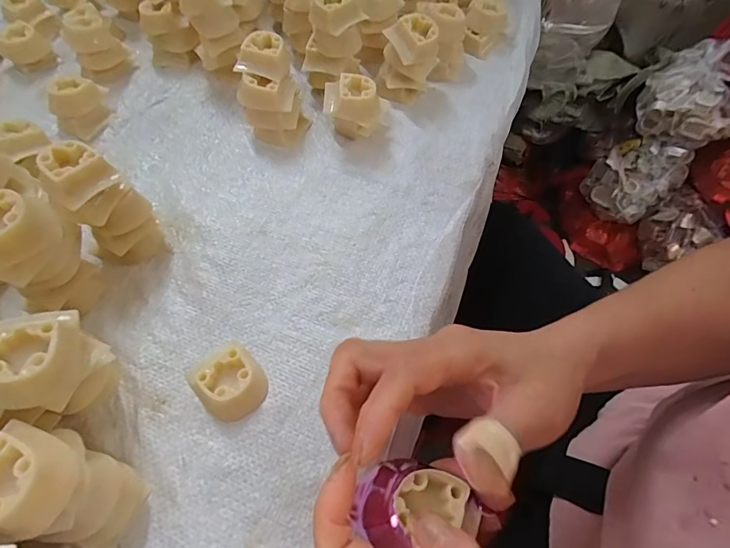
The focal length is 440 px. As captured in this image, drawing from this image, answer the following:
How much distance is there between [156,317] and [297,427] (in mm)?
122

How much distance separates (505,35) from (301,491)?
0.461m

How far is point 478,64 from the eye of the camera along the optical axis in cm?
44.1

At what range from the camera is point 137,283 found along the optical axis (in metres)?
0.308

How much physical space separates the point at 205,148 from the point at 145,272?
0.415 feet

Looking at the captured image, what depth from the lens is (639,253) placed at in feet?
3.700

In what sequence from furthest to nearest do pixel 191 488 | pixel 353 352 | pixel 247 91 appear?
pixel 247 91
pixel 191 488
pixel 353 352

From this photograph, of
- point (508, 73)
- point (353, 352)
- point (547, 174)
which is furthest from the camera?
point (547, 174)

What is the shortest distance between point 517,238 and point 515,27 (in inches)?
30.41

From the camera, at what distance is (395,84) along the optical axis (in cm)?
39.9

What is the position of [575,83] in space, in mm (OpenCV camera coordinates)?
(499, -449, 1044)

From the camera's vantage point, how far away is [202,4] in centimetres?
36.9

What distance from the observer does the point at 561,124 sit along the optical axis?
1166 millimetres

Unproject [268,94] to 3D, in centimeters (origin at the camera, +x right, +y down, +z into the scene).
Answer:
(-7.7, -14.4, 35.3)

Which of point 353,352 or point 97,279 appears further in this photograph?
point 97,279

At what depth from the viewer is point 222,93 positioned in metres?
0.424

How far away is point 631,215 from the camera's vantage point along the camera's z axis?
1094mm

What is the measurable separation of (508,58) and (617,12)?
0.850 metres

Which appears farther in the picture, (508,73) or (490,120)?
(508,73)

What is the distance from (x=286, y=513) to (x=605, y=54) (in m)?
1.270

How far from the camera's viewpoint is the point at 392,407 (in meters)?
0.172

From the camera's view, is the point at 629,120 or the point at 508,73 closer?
the point at 508,73

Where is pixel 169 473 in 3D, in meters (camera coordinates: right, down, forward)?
(-0.110, 0.112, 0.247)
